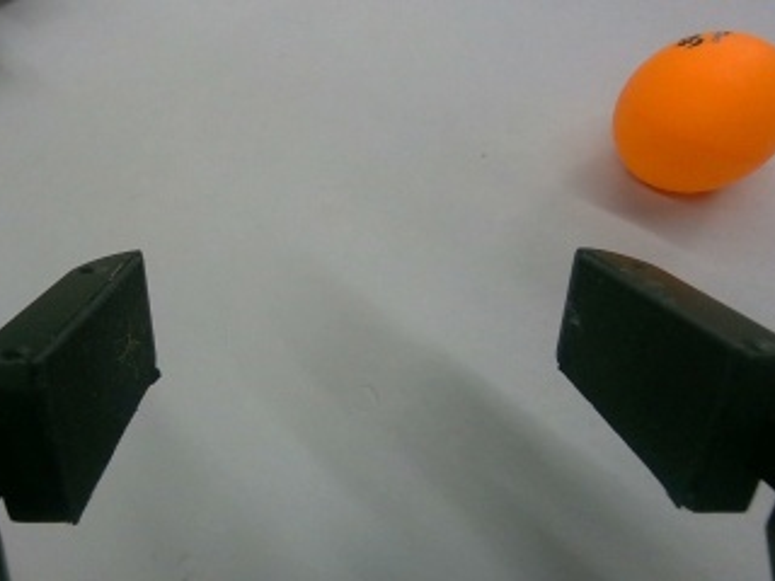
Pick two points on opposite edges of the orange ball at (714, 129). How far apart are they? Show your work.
True size ≈ 3.7 cm
Edges: (673, 46), (739, 178)
Apparent size = sqrt((739 - 673)^2 + (178 - 46)^2) = 148 px
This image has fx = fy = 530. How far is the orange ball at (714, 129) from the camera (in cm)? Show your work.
Depth = focal length * true size / apparent size = 530 * 3.7 / 148 = 13.2 cm
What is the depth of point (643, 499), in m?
0.11
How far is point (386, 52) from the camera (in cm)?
21.2
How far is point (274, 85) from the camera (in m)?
0.22
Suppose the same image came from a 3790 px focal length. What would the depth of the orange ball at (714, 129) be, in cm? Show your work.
Depth = focal length * true size / apparent size = 3790 * 3.7 / 148 = 94.8 cm
